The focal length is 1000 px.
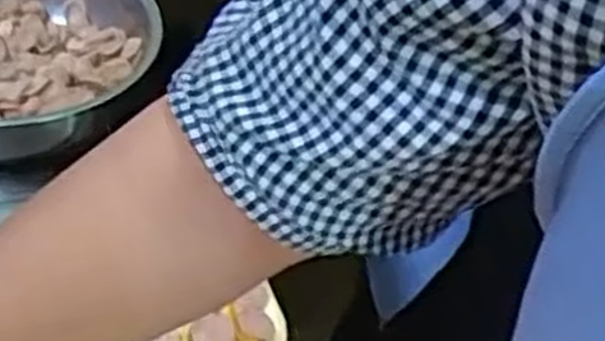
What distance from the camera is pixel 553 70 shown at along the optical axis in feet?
0.878

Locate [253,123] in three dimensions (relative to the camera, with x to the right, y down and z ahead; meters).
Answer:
(-0.018, -0.017, 0.355)

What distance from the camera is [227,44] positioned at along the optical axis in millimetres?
365

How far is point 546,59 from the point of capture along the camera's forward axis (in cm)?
26.5

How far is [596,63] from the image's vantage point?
0.833 ft

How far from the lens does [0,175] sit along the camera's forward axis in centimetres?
75.1

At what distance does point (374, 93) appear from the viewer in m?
0.321

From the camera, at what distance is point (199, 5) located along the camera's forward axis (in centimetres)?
144.5

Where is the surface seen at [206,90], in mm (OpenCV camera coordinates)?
(-36, -30, 375)

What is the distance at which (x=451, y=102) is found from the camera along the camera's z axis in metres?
0.308

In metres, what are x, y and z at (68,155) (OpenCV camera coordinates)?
(-0.183, -0.012, 0.767)

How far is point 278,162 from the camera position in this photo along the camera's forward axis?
361 mm

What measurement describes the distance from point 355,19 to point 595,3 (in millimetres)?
91
